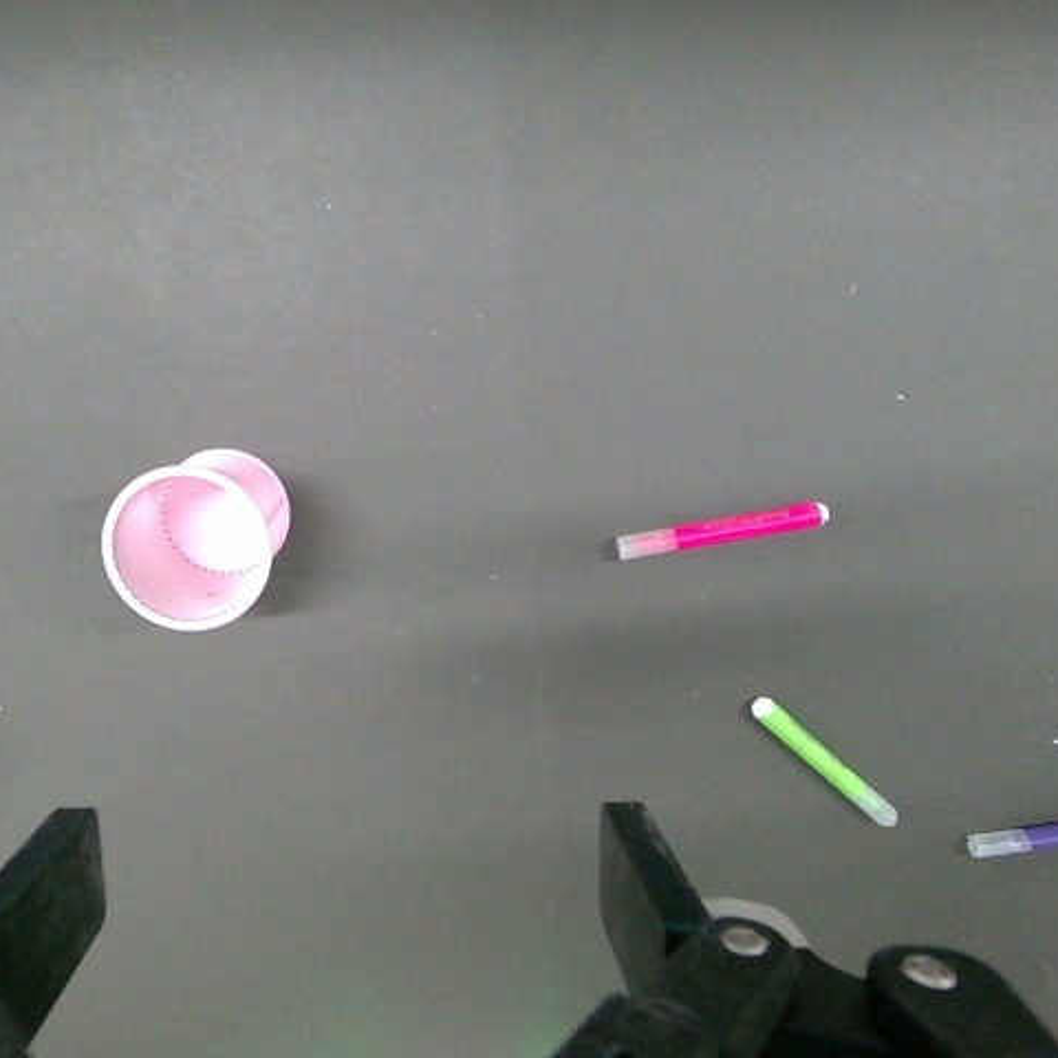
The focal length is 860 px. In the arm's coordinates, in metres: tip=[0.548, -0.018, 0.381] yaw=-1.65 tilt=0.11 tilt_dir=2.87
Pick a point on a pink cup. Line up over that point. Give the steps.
Pink cup: pixel (192, 534)
Where the gripper would land: (405, 514)
Error right in the picture ≈ -0.135 m
Error up in the picture ≈ -0.010 m
Picture right, in the arm's axes = (cos(yaw), sin(yaw)) = (cos(-1.65), sin(-1.65)) = (-0.079, -0.997)
Picture up, in the arm's axes = (-sin(yaw), cos(yaw)) = (0.997, -0.079)
Move = error right · picture right + error up · picture up = -0.135 · (-0.079, -0.997) + (-0.010) · (0.997, -0.079) = (0.001, 0.135) m
New position = tip + move = (0.548, -0.018) + (0.001, 0.135) = (0.549, 0.117) m
Length of the move = √(0.001² + 0.135²) = 0.135 m
Lined up before the move (within 0.02 m)? 0.135 ≥ 0.02, so no
